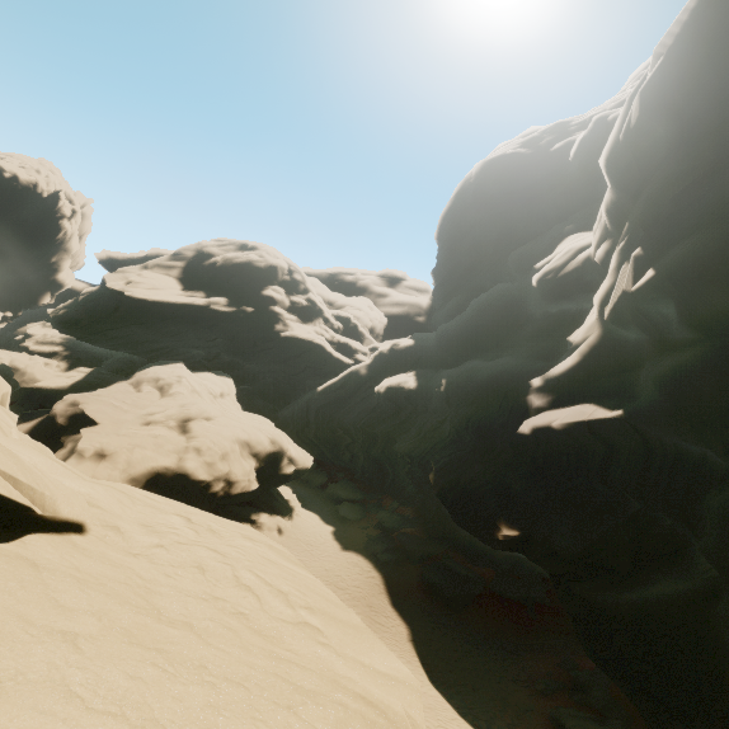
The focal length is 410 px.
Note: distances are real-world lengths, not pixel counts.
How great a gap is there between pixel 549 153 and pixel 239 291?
4683 centimetres

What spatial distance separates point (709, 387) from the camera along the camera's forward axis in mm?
14184

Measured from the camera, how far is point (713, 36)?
15.5m

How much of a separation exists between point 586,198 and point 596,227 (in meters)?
22.1

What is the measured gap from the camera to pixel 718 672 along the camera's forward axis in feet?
42.1

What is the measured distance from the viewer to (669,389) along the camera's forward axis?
1562cm

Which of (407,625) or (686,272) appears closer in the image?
(686,272)

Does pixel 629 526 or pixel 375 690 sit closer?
pixel 375 690

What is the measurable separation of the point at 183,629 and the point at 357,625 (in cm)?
294

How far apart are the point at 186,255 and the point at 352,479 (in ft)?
107

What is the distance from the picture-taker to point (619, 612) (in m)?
15.8

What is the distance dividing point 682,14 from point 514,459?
880 inches

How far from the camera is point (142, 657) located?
3873mm

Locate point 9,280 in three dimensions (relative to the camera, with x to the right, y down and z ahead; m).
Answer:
(-57.13, -13.59, 64.10)

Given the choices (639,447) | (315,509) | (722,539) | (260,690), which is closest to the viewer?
(260,690)

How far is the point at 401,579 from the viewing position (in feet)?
88.9

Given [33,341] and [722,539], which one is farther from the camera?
[33,341]

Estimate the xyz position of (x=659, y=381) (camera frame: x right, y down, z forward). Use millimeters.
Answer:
(11361, 659, 15917)

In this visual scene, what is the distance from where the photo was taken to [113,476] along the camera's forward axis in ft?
74.4

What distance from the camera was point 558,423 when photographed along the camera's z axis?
21437 millimetres

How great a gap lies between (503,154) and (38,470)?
73610 mm

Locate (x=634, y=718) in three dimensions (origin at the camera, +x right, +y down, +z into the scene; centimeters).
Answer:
(1110, 1456, 1699)

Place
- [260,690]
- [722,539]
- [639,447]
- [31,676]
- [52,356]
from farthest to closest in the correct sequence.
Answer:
[52,356] → [639,447] → [722,539] → [260,690] → [31,676]
